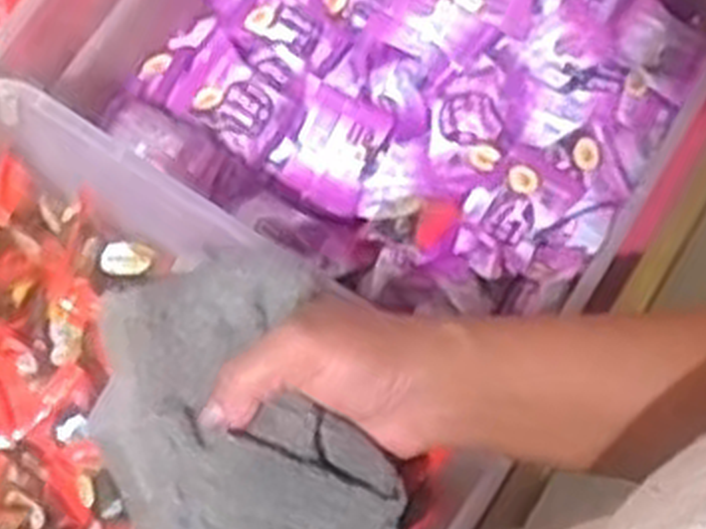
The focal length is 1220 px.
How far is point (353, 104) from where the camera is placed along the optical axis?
2.263ft

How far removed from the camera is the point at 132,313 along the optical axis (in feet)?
1.61

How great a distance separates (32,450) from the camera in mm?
608

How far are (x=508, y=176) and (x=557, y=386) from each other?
199mm

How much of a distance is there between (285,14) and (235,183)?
0.333 feet

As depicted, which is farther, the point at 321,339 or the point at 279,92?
the point at 279,92

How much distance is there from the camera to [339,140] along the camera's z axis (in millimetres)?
689

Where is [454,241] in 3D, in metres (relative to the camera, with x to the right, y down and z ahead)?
(0.056, -0.013, 0.681)

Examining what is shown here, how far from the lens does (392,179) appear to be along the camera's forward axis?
0.69m

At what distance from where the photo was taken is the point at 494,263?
25.95 inches

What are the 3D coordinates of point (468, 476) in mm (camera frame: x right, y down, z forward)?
(55, 101, 576)

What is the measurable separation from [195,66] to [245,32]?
0.116 ft

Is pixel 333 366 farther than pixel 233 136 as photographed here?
No

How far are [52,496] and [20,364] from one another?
68 mm

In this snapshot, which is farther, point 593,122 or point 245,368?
point 593,122

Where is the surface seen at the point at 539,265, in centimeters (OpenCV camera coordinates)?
(10.1, 0.1, 65.8)

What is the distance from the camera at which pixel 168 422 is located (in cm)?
47.9

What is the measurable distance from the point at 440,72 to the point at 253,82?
10.3cm

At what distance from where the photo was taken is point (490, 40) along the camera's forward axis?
2.231ft

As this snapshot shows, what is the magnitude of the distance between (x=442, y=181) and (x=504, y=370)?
212 millimetres

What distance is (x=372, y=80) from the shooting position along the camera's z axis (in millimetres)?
700
